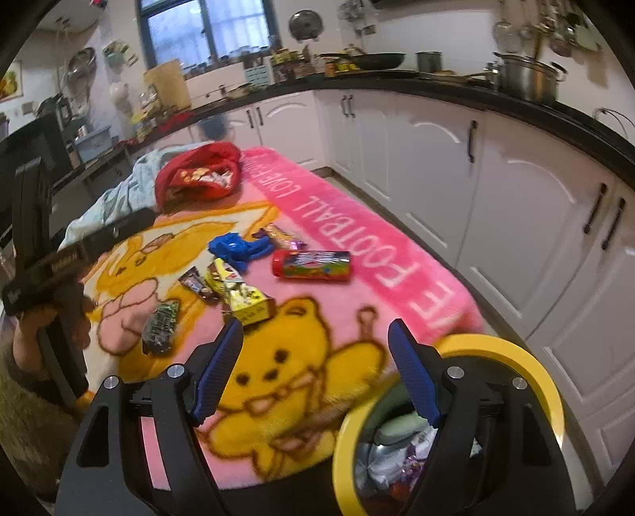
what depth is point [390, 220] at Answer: approx. 123.6 centimeters
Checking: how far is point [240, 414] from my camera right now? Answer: approx. 17.5 centimeters
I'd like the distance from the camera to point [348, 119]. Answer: approx. 113.8 centimeters
